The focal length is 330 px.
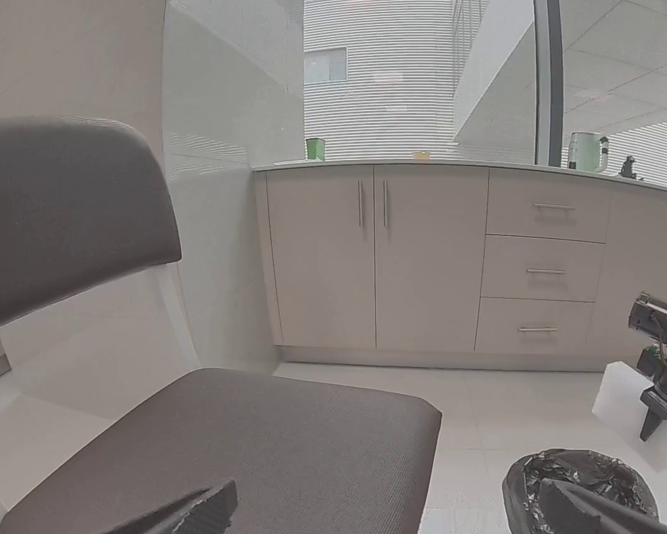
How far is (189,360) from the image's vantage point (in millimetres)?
468

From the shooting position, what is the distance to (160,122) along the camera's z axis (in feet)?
2.27

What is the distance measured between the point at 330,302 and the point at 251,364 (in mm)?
360

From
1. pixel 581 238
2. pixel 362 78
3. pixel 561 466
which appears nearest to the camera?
pixel 561 466

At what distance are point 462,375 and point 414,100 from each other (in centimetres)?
129.3

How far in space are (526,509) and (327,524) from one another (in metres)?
0.37

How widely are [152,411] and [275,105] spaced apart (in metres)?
1.22

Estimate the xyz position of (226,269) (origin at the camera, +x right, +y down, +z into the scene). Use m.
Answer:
(-0.324, 0.002, 0.979)

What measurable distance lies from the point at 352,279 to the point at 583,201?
85.3cm

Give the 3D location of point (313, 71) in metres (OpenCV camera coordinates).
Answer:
(-0.124, -1.002, 1.589)

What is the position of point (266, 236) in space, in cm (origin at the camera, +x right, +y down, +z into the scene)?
(-24.1, -11.3, 119.5)

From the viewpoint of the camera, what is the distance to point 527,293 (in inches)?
40.07

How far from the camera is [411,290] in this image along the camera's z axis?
3.674 ft

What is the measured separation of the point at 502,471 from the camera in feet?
2.19

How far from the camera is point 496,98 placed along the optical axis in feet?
4.51

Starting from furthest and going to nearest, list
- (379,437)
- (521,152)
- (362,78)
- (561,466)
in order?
1. (362,78)
2. (521,152)
3. (561,466)
4. (379,437)

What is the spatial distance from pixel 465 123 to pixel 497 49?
42.4cm

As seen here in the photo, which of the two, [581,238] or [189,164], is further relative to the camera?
[581,238]

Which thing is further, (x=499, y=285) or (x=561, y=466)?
(x=499, y=285)

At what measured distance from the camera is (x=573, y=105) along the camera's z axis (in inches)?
49.89

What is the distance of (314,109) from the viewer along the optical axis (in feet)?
5.32

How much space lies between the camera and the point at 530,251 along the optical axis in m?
0.99

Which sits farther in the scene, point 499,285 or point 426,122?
point 426,122
